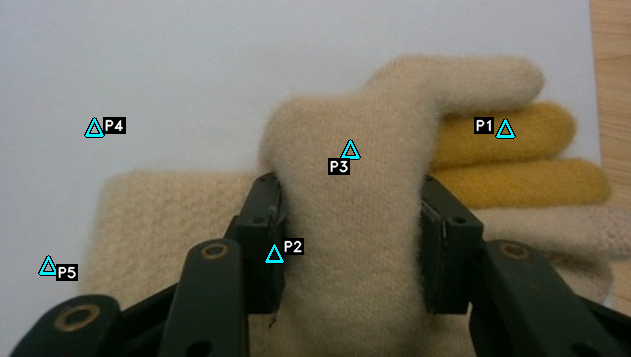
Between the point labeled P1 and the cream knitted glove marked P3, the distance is 2.5 inches.
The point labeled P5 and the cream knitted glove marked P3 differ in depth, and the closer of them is the cream knitted glove marked P3.
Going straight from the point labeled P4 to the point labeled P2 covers 4.5 inches.
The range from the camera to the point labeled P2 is 2.9 inches.
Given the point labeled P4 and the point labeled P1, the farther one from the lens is the point labeled P4.
